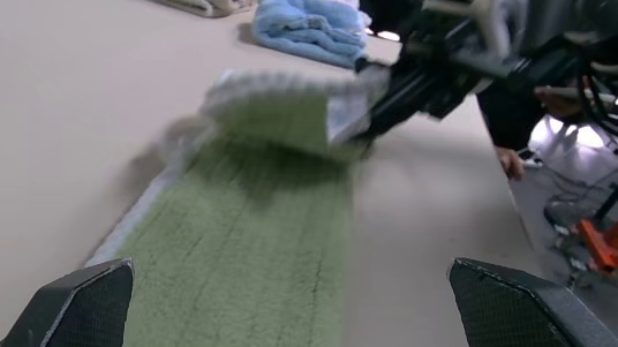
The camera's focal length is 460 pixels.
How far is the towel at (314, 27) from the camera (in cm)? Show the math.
Actual size: about 14.2 cm
Edges: (256, 13), (365, 40)
Size in pixels = sqrt((365 - 256)^2 + (40 - 13)^2) = 112 px
Distance = focal length * actual size / size in pixels = 460 * 14.2 / 112 = 58.3 cm
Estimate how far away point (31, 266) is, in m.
0.192
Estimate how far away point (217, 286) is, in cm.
20.4
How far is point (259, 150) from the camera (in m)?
0.312
